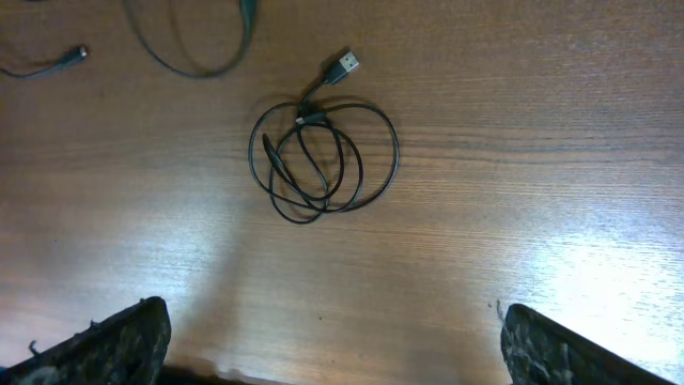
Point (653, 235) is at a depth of 280 mm.
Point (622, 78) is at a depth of 251 mm.
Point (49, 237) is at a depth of 479 mm.
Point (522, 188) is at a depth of 295 mm.
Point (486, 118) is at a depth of 283 mm.
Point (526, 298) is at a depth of 327 mm.
